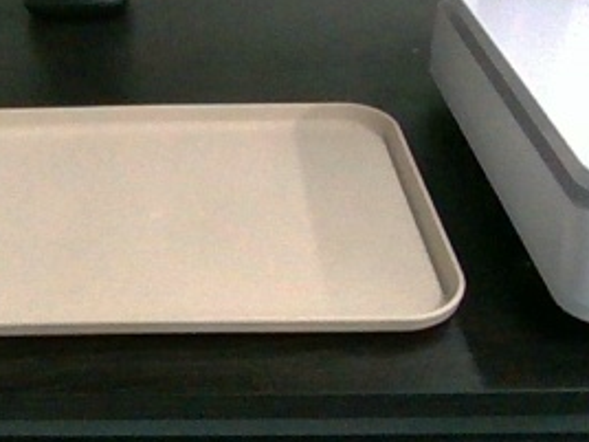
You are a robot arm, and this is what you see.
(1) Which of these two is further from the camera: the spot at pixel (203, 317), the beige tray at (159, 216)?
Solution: The beige tray at (159, 216) is the more distant one.
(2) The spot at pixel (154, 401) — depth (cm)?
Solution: 39.0 cm from the camera.
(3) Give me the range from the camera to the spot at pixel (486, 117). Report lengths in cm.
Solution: I'd estimate 50.9 cm.
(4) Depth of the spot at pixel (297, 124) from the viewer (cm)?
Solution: 59.3 cm.
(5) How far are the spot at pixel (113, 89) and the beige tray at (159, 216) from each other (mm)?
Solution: Roughly 179 mm in a straight line.
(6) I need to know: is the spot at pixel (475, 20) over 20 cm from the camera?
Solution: yes
